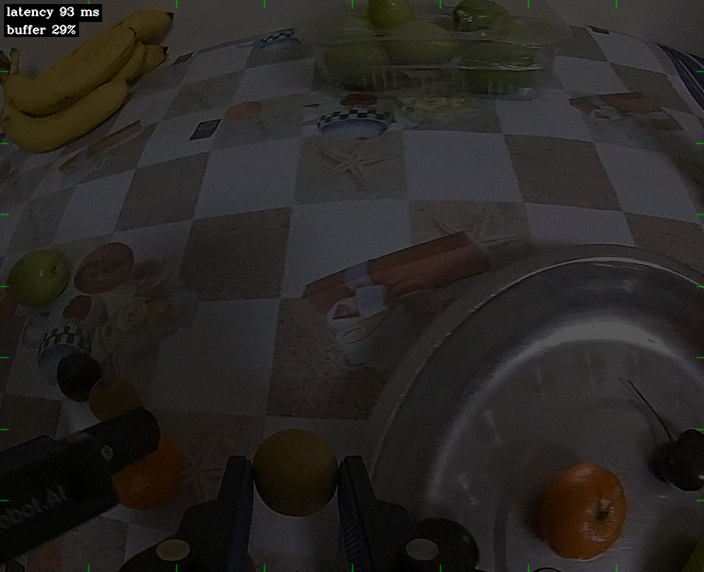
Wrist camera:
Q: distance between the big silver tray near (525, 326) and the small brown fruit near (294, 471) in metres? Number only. 0.125
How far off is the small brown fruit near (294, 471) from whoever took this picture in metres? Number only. 0.110
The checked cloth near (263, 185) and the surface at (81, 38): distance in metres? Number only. 0.353
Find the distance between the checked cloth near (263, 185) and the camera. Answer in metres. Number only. 0.268
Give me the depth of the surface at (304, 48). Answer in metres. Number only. 0.364
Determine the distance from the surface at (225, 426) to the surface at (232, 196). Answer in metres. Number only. 0.148
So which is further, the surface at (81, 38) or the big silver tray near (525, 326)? surface at (81, 38)
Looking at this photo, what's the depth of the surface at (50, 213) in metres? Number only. 0.305
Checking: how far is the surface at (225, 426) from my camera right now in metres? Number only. 0.191
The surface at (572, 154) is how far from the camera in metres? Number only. 0.251
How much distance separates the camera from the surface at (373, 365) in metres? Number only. 0.197
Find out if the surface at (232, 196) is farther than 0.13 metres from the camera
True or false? True.
